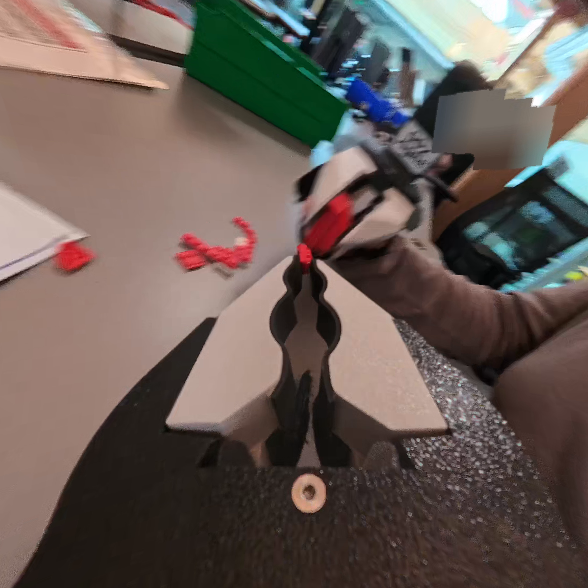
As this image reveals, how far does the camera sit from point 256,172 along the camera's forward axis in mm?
391

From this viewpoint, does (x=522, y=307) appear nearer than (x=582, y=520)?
No

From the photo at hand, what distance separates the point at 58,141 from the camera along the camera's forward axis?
23.6cm

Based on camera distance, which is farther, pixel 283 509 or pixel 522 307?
pixel 522 307

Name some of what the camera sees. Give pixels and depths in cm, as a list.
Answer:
- plate (328, 225): 16.2 cm
- grey table (129, 171): 25.8 cm

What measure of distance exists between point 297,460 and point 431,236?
5.427 ft

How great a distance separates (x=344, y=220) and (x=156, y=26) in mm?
644

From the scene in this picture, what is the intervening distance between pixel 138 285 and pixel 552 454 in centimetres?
33.5

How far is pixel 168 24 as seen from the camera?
57.9 centimetres

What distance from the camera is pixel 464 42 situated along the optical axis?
4711 millimetres

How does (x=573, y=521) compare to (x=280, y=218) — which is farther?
(x=280, y=218)

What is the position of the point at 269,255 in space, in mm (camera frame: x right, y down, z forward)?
(-24, -39, 293)

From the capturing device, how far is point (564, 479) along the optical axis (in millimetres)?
205

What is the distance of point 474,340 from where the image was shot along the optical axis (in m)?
0.343

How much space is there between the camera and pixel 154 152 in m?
0.295

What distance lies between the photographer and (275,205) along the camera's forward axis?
36.2cm

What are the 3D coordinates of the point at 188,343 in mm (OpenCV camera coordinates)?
(-31, 15, 87)

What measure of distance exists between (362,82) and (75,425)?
194.9cm
